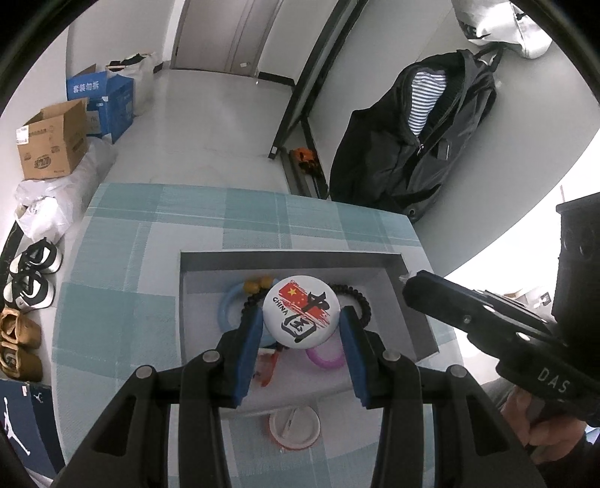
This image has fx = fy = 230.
Question: Find the shallow grey rectangular box and give the pixel. If it isn't there, say "null".
Answer: column 416, row 323

Question: Would you say the round white pin badge at column 301, row 316 lies more than 15 cm from where the camera is? If it isn't there, say "null".
Answer: no

